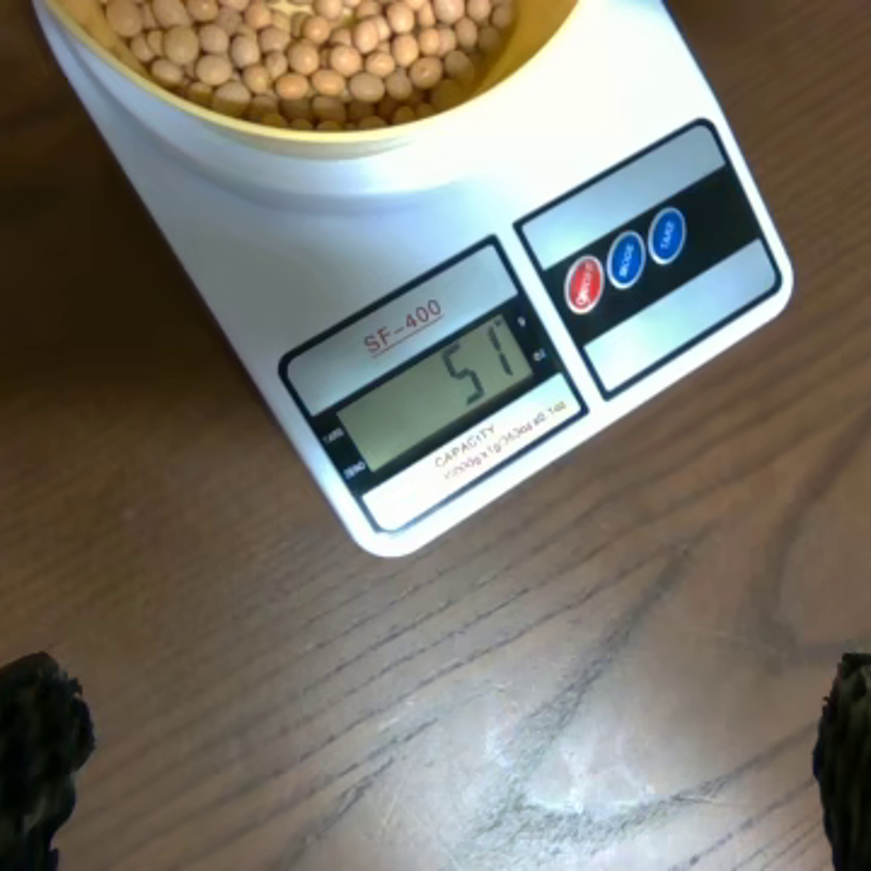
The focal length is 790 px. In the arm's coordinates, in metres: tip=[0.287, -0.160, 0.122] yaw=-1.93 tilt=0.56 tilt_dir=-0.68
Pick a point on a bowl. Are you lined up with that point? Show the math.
Bowl: at (226, 110)
Going straight down, the gripper lands at: (367, 586)
Offset right in the image ≈ -0.036 m
Offset up in the image ≈ 0.107 m
Image right, in the arm's axes = (cos(yaw), sin(yaw)) = (cos(-1.93), sin(-1.93)) = (-0.352, -0.936)
Image up, in the arm's axes = (-sin(yaw), cos(yaw)) = (0.936, -0.352)
Move = offset right × image right + offset up × image up = -0.036 × (-0.352, -0.936) + 0.107 × (0.936, -0.352) = (0.113, -0.004) m
Target = tip + move = (0.287, -0.160) + (0.113, -0.004) = (0.400, -0.164) m
Distance to move = √(0.113² + (-0.004)²) = 0.113 m
Lined up (within 0.02 m)? 0.113 ≥ 0.02, so no
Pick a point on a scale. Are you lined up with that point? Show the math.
Scale: at (647, 327)
Going straight down, the gripper lands at: (367, 586)
Offset right in the image ≈ 0.076 m
Offset up in the image ≈ 0.073 m
Image right, in the arm's axes = (cos(yaw), sin(yaw)) = (cos(-1.93), sin(-1.93)) = (-0.352, -0.936)
Image up, in the arm's axes = (-sin(yaw), cos(yaw)) = (0.936, -0.352)
Move = offset right × image right + offset up × image up = 0.076 × (-0.352, -0.936) + 0.073 × (0.936, -0.352) = (0.042, -0.097) m
Target = tip + move = (0.287, -0.160) + (0.042, -0.097) = (0.329, -0.257) m
Distance to move = √(0.042² + (-0.097)²) = 0.106 m
Lined up (within 0.02 m)? 0.106 ≥ 0.02, so no
